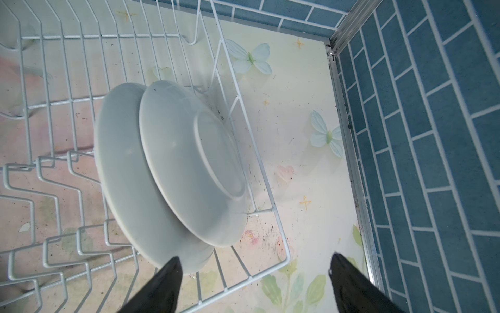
Horizontal direction for moving the pale plate seen at (193, 162) to the dish rack seen at (75, 183)? (left/right)
Answer: Left.
The dish rack seen at (75, 183) doesn't move, so does the pale plate seen at (193, 162) have to travel farther from the camera or closer to the camera to get to it?
Answer: Farther.
